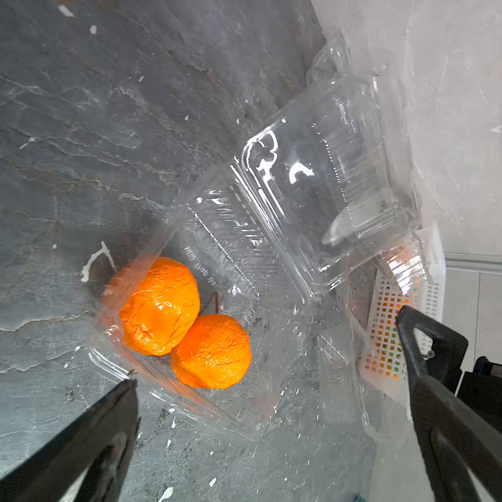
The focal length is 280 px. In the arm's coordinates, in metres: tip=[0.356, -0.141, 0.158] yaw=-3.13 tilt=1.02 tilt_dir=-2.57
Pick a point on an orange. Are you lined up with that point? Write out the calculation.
Orange: at (210, 359)
Going straight down, the gripper lands at: (124, 337)
Gap right in the picture: about 0.048 m
Gap up in the picture: about -0.024 m
Picture right, in the arm's axes = (cos(yaw), sin(yaw)) = (cos(-3.13), sin(-3.13)) = (-1.000, -0.012)
Picture up, in the arm's axes = (-sin(yaw), cos(yaw)) = (0.012, -1.000)
Move = gap right * picture right + gap up * picture up = 0.048 * (-1.000, -0.012) + (-0.024) * (0.012, -1.000) = (-0.048, 0.023) m
New position = tip + move = (0.356, -0.141) + (-0.048, 0.023) = (0.308, -0.118) m
Distance to move = sqrt((-0.048)^2 + 0.023^2) = 0.053 m
Lined up (within 0.02 m)? 0.053 >= 0.02, so no
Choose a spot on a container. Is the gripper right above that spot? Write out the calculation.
Container: at (213, 236)
Going straight down, the gripper lands at: (124, 337)
Gap right in the picture: about 0.091 m
Gap up in the picture: about 0.055 m
Picture right, in the arm's axes = (cos(yaw), sin(yaw)) = (cos(-3.13), sin(-3.13)) = (-1.000, -0.012)
Picture up, in the arm's axes = (-sin(yaw), cos(yaw)) = (0.012, -1.000)
Move = gap right * picture right + gap up * picture up = 0.091 * (-1.000, -0.012) + 0.055 * (0.012, -1.000) = (-0.090, -0.056) m
New position = tip + move = (0.356, -0.141) + (-0.090, -0.056) = (0.266, -0.197) m
Distance to move = sqrt((-0.090)^2 + (-0.056)^2) = 0.106 m
Lined up (within 0.02 m)? 0.106 >= 0.02, so no
